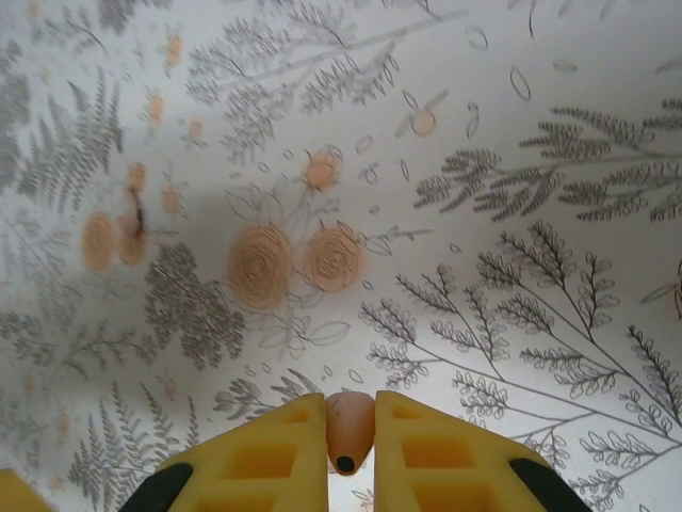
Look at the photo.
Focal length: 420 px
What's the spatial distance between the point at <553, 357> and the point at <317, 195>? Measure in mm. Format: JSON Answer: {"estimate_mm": 110}
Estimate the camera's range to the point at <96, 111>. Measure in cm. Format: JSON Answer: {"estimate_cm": 28.4}
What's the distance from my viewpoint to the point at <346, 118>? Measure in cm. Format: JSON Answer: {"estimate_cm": 17.5}
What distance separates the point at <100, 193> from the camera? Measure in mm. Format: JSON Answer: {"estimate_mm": 276}
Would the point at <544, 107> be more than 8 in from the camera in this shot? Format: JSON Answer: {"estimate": false}
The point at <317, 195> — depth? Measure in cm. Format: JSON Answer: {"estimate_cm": 18.1}
